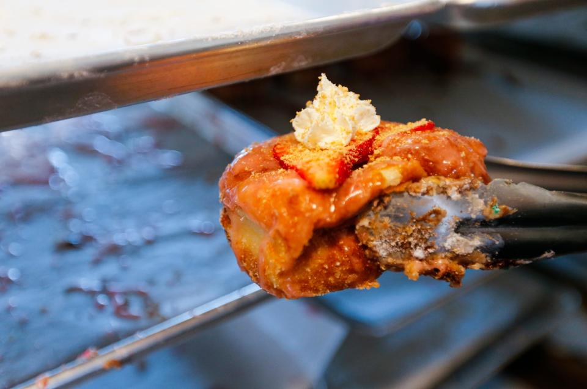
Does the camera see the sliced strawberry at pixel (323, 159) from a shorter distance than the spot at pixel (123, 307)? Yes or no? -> yes
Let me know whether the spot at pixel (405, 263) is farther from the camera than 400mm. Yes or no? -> no
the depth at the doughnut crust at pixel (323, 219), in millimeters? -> 241mm.
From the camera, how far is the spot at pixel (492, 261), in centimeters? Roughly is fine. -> Its depth is about 25cm.
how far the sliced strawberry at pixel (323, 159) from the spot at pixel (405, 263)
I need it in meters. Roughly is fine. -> Roughly 0.04m in a straight line.
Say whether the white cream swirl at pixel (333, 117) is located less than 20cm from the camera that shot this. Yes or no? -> no
